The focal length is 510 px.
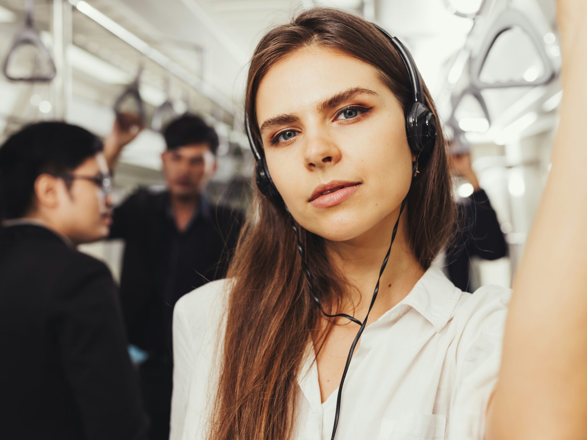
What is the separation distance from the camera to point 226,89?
16.0 ft

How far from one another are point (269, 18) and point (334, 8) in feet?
6.11

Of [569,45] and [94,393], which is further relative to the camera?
[94,393]

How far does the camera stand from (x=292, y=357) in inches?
45.4

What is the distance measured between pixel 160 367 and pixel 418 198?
219 cm

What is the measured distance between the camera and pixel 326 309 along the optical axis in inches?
49.4

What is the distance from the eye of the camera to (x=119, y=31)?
2432 mm

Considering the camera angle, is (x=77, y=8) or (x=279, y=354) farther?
(x=77, y=8)

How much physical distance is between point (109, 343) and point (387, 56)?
4.00 feet

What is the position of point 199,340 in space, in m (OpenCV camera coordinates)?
(-0.24, 0.31, 1.29)

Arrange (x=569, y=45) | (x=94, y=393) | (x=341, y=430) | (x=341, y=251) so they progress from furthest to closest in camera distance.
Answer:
(x=94, y=393)
(x=341, y=251)
(x=341, y=430)
(x=569, y=45)

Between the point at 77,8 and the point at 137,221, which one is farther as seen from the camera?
the point at 137,221

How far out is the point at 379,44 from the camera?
113cm

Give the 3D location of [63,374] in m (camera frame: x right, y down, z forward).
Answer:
(-0.74, 0.50, 1.62)

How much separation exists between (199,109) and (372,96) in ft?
15.6

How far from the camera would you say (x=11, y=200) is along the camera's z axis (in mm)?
1883

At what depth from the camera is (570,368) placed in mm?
558

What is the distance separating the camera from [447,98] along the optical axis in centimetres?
425

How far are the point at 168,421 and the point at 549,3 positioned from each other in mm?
2894

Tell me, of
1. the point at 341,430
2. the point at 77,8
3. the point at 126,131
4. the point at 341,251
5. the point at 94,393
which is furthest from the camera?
the point at 126,131

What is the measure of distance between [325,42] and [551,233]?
27.5 inches

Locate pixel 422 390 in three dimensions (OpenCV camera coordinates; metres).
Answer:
(0.25, 0.33, 1.01)

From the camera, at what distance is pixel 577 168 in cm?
57
